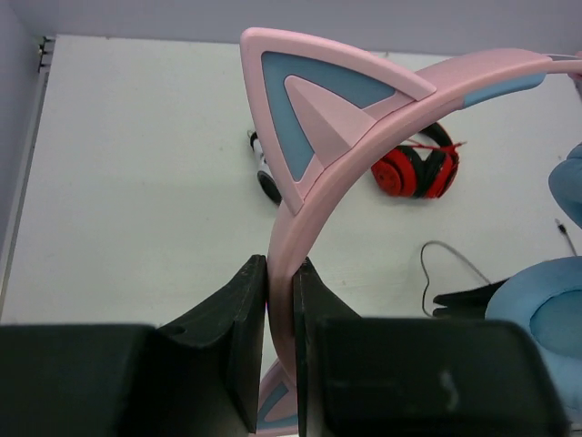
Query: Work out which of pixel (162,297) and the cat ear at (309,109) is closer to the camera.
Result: The cat ear at (309,109).
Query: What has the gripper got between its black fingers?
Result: It is holding a pink headband with pointed cat ears and light blue parts.
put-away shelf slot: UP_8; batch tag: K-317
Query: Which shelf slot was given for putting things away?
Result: The shelf slot given is UP_8.
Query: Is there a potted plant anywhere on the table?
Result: No, there is no potted plant on the table.
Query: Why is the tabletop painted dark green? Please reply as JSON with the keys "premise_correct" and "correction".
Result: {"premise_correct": false, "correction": "The tabletop is white, not dark green."}
